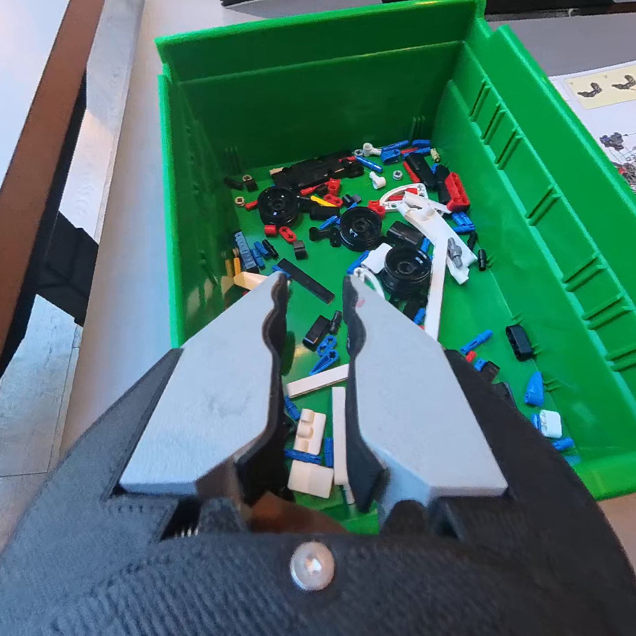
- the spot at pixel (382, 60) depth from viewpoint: 25.3 centimetres
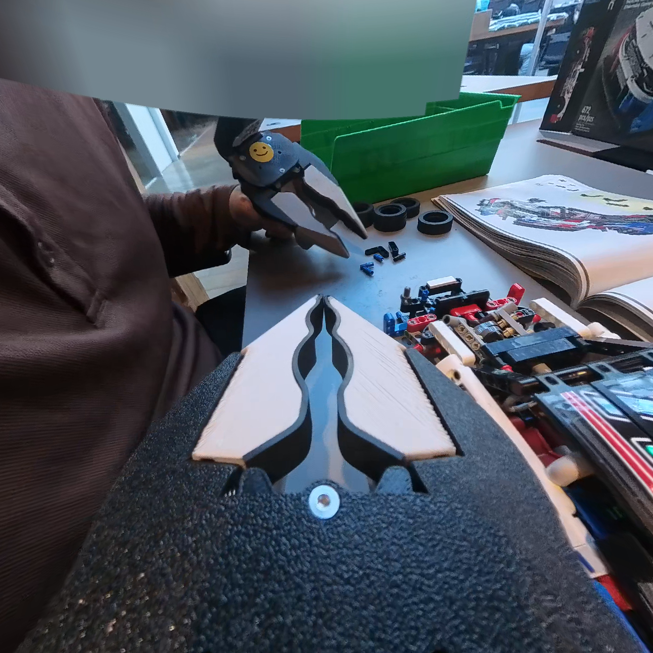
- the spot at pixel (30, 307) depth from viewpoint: 15.3 centimetres
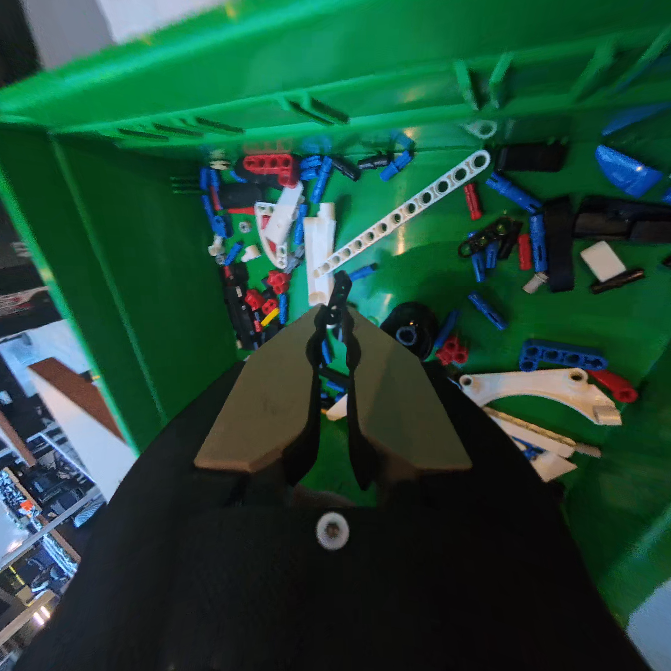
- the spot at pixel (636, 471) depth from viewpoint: 12.1 centimetres
